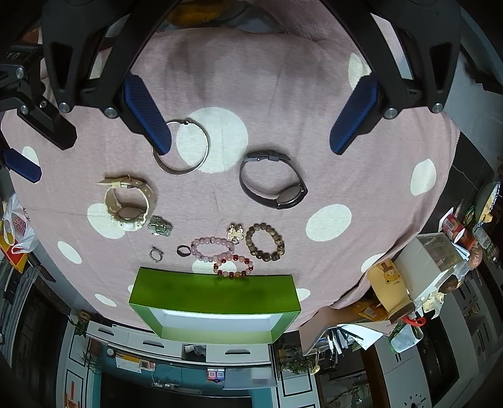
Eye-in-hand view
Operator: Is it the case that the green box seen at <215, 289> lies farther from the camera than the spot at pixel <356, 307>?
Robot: No
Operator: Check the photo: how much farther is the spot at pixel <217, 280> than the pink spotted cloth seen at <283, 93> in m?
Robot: 0.14
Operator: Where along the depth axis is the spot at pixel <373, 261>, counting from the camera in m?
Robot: 0.33
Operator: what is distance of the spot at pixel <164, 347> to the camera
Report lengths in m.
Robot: 1.38
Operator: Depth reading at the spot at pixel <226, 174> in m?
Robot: 0.20
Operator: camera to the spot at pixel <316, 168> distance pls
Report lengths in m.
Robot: 0.21
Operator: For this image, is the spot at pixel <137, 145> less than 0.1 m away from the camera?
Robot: No
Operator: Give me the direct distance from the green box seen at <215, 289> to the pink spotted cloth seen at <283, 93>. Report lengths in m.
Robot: 0.28
